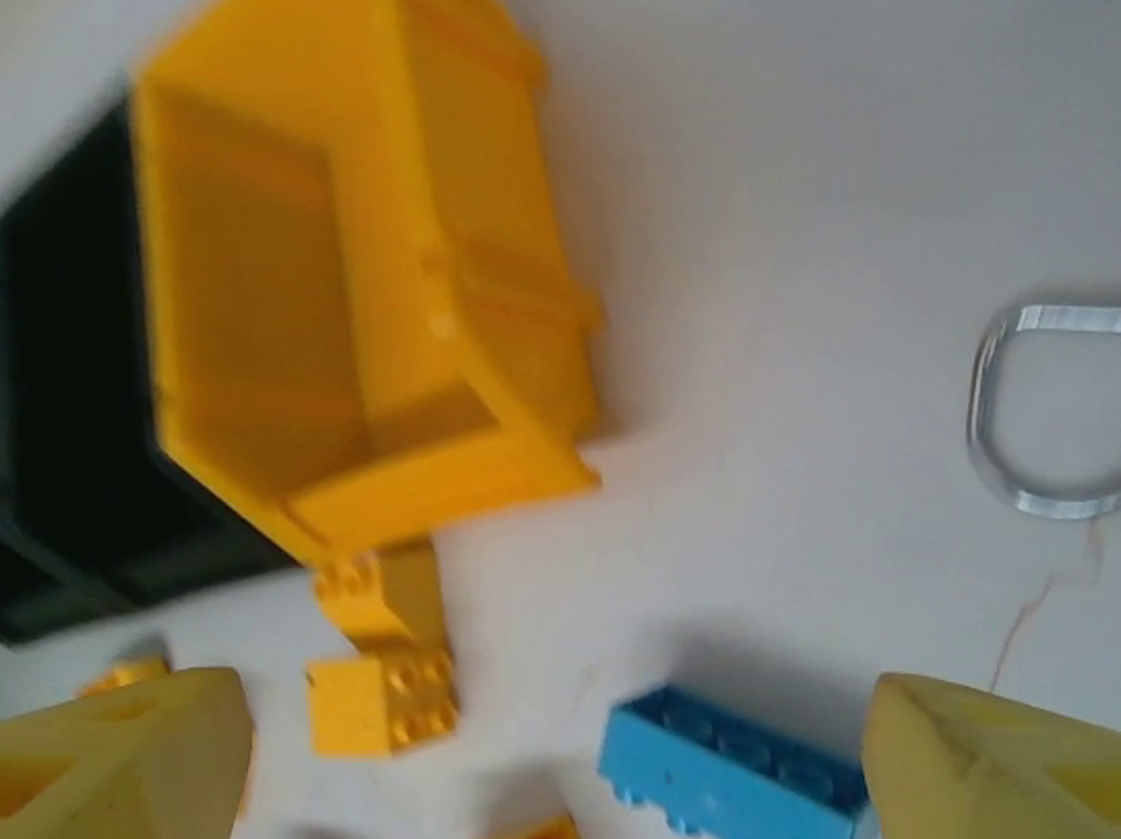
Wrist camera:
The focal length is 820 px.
- After turning this image 90 degrees to the right, is the yellow bin near (373, 317) in the bottom or top half?
- Top
- For someone facing the camera, would it be right to tell them the yellow brick near (387, 699) is on their left compared to the blue lego near (786, 806)?
- No
- Working leftmost-first in the camera view, which should be grasped before the other, the blue lego near (786, 806) or the yellow brick near (387, 699)?
- The yellow brick
- Rotate the picture 90 degrees clockwise: which edge, bottom or top, is the yellow bin near (373, 317) now closer to?
- Top
